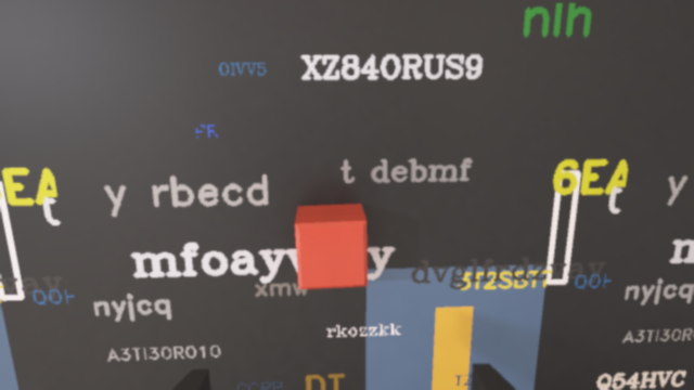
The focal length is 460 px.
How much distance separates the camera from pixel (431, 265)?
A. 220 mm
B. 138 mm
A. 220 mm
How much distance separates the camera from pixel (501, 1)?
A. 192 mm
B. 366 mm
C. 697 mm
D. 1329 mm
A. 192 mm
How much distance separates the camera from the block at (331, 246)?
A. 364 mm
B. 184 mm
B. 184 mm
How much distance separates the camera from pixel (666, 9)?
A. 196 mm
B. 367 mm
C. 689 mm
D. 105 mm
A. 196 mm
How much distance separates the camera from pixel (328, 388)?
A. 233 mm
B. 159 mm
A. 233 mm
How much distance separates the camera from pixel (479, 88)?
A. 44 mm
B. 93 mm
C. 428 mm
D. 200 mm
D. 200 mm
